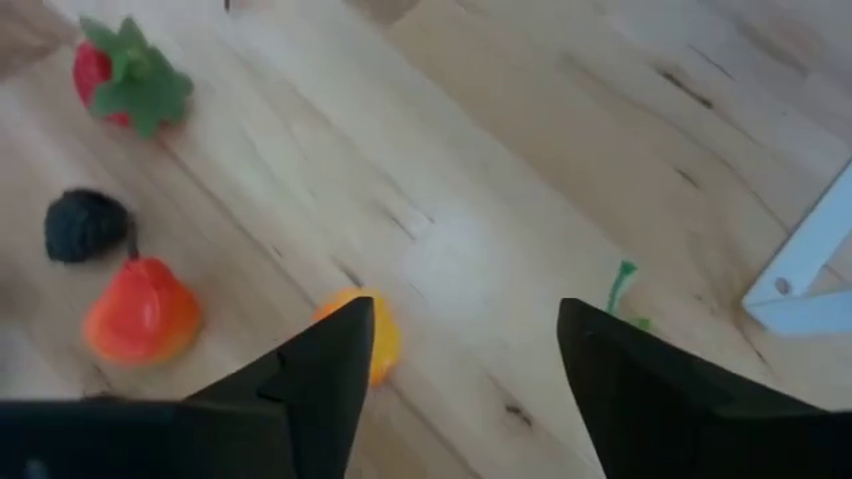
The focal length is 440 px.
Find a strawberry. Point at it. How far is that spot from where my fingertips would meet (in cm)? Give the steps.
Where the fingertips would meet: pixel (469, 315), depth ≈ 10.9 cm
Strawberry: pixel (135, 91), depth ≈ 15.1 cm
Forward = object depth − fingertip depth = 15.1 − 10.9 = 4.2 cm
Right of the fingertips ≈ -11.3 cm
Down from the fingertips ≈ -7.1 cm
Total distance = √(forward² + right² + down²) = √(4.2² + (-11.3)² + (-7.1)²) = 14.0 cm
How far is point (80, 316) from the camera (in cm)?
15.1
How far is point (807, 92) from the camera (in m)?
0.192
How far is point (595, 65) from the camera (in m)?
0.191
